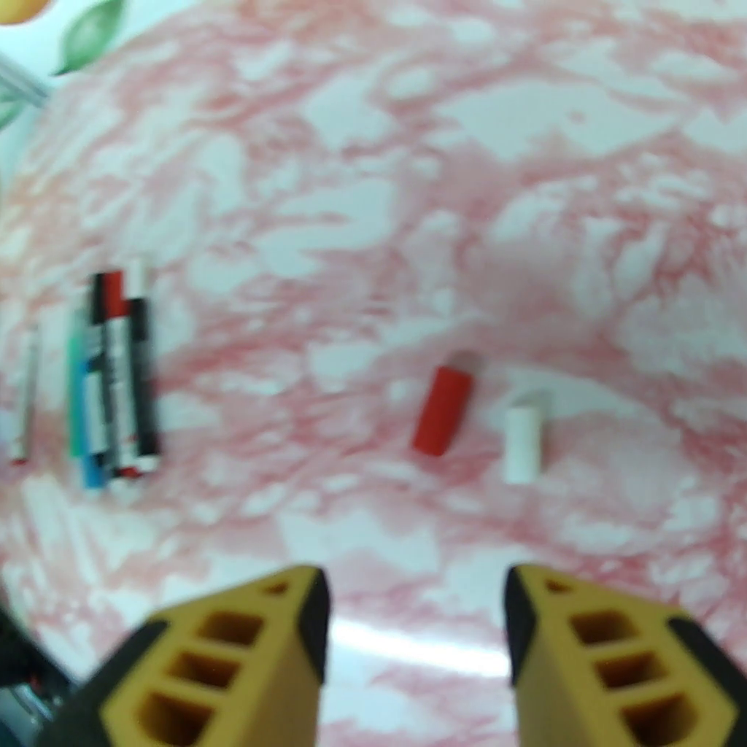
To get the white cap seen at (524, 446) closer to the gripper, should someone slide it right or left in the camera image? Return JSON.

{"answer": "left"}

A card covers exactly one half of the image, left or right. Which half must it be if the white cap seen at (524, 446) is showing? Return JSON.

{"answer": "left"}

